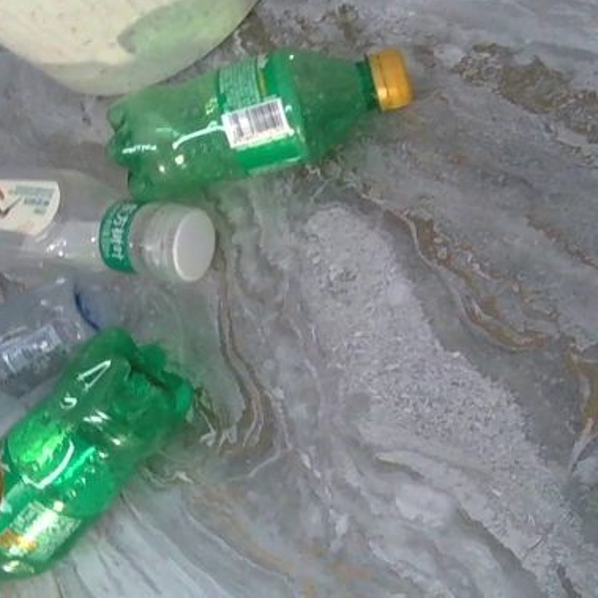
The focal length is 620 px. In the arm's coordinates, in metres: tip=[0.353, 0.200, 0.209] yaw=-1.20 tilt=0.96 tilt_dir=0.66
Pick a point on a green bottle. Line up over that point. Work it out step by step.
Green bottle: pixel (269, 112)
Spot straight below the gripper: (481, 495)
Error right in the picture ≈ -0.069 m
Error up in the picture ≈ 0.171 m
Picture right, in the arm's axes = (cos(yaw), sin(yaw)) = (cos(-1.20), sin(-1.20)) = (0.362, -0.932)
Picture up, in the arm's axes = (-sin(yaw), cos(yaw)) = (0.932, 0.362)
Move = error right × picture right + error up × picture up = -0.069 × (0.362, -0.932) + 0.171 × (0.932, 0.362) = (0.134, 0.126) m
Target = tip + move = (0.353, 0.200) + (0.134, 0.126) = (0.487, 0.326) m
Distance to move = √(0.134² + 0.126²) = 0.184 m
Lined up before the move (within 0.02 m)? 0.184 ≥ 0.02, so no
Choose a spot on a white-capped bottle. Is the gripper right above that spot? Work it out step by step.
White-capped bottle: pixel (30, 220)
Spot straight below the gripper: (481, 495)
Error right in the picture ≈ -0.206 m
Error up in the picture ≈ 0.138 m
Picture right, in the arm's axes = (cos(yaw), sin(yaw)) = (cos(-1.20), sin(-1.20)) = (0.362, -0.932)
Picture up, in the arm's axes = (-sin(yaw), cos(yaw)) = (0.932, 0.362)
Move = error right × picture right + error up × picture up = -0.206 × (0.362, -0.932) + 0.138 × (0.932, 0.362) = (0.054, 0.242) m
Target = tip + move = (0.353, 0.200) + (0.054, 0.242) = (0.407, 0.442) m
Distance to move = √(0.054² + 0.242²) = 0.248 m
Lined up (within 0.02 m)? 0.248 ≥ 0.02, so no
